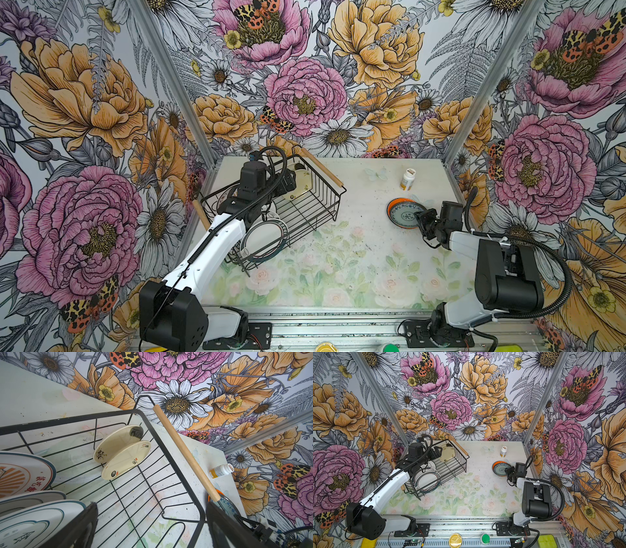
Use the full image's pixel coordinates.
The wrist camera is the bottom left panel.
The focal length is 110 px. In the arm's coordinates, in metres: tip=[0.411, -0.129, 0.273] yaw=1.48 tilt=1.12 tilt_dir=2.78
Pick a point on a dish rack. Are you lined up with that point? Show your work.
Dish rack: at (171, 461)
Going straight down, the gripper lands at: (102, 520)
Gap right in the picture ≈ 0.119 m
Gap up in the picture ≈ 0.117 m
Picture right, in the arm's axes = (cos(yaw), sin(yaw)) = (cos(1.48), sin(1.48)) = (0.091, 0.996)
Picture up, in the arm's axes = (-sin(yaw), cos(yaw)) = (-0.996, 0.091)
Move = gap right × picture right + gap up × picture up = 0.119 × (0.091, 0.996) + 0.117 × (-0.996, 0.091) = (-0.106, 0.129) m
Goal = tip + move = (0.411, -0.129) + (-0.106, 0.129) = (0.305, 0.000) m
Distance to move = √((-0.106)² + 0.129²) = 0.167 m
Lined up (within 0.02 m)? 0.167 ≥ 0.02, so no
